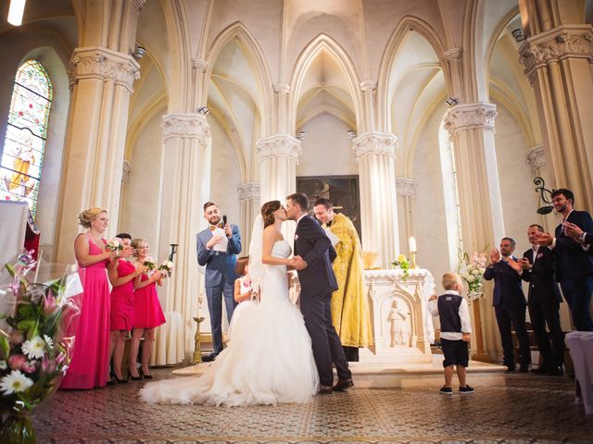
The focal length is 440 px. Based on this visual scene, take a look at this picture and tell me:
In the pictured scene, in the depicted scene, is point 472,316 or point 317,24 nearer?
point 472,316

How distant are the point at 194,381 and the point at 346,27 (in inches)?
451

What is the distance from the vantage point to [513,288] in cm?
614

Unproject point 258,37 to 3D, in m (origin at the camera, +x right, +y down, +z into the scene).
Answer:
(-1.01, -4.98, 11.84)

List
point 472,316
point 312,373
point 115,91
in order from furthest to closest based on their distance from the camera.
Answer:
point 472,316
point 115,91
point 312,373

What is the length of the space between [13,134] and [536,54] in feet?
35.8

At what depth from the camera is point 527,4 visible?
20.8 feet

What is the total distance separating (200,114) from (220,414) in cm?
784

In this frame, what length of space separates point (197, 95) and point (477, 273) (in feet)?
22.7

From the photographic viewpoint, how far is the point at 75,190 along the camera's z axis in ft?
19.6

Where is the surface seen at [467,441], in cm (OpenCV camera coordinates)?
(82, 106, 211)

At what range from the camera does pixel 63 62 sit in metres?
11.5

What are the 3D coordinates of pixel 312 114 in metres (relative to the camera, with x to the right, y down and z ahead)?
(0.62, -4.10, 16.69)

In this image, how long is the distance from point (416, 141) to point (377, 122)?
4361mm

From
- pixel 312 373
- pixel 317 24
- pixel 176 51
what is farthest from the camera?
pixel 317 24

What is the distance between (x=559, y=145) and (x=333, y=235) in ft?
11.6

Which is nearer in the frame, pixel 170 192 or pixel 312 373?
pixel 312 373

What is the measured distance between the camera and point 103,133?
20.6 feet

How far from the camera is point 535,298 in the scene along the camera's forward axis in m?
5.73

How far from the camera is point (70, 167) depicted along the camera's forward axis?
19.9 feet

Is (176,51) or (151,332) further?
(176,51)

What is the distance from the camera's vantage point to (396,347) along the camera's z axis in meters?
6.20

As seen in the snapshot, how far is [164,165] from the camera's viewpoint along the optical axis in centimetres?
922
